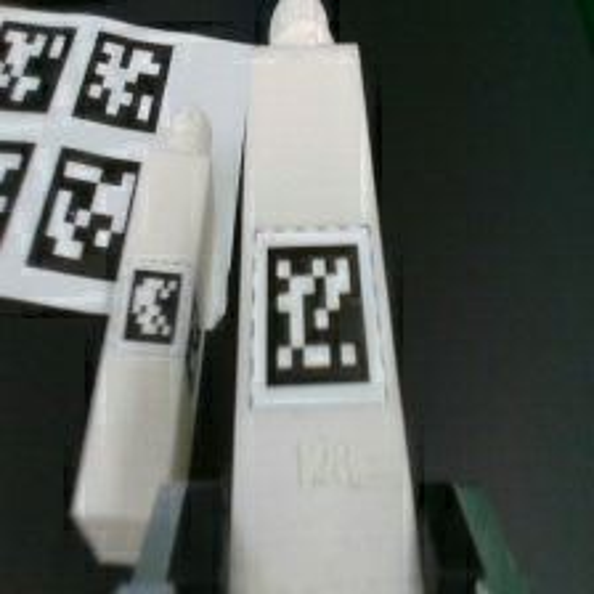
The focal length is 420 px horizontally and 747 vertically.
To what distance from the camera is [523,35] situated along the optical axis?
313 mm

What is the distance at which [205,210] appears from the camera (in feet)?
0.631

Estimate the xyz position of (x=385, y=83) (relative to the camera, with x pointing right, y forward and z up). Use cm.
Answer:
(5.6, 28.0, 7.9)

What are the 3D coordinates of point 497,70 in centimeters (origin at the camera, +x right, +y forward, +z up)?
(13.7, 29.5, 8.8)

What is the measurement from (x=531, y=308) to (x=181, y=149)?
0.187 meters

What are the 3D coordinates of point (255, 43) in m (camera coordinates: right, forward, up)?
(-0.031, 0.284, 0.095)

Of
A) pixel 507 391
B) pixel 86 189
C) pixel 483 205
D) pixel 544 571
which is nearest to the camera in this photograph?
pixel 544 571

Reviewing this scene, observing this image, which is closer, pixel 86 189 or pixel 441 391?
pixel 441 391

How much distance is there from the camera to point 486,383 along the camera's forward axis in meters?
0.207

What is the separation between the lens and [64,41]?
0.268 meters

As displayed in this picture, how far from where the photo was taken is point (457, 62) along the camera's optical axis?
11.60 inches

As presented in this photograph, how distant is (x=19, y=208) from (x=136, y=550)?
13.3 cm

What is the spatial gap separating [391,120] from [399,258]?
0.064 meters

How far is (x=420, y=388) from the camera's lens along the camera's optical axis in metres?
0.203

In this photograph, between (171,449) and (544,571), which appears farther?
(544,571)

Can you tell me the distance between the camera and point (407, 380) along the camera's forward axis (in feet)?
0.668

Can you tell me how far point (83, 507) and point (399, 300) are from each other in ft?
0.498

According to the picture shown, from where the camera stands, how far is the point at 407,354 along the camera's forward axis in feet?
0.685

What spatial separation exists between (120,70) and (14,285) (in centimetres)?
10.0

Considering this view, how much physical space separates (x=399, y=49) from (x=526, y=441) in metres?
0.171

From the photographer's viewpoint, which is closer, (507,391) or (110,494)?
(110,494)

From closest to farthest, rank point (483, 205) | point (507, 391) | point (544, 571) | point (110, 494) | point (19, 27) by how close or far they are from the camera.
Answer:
point (110, 494)
point (544, 571)
point (507, 391)
point (483, 205)
point (19, 27)

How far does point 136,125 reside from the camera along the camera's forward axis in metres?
0.247
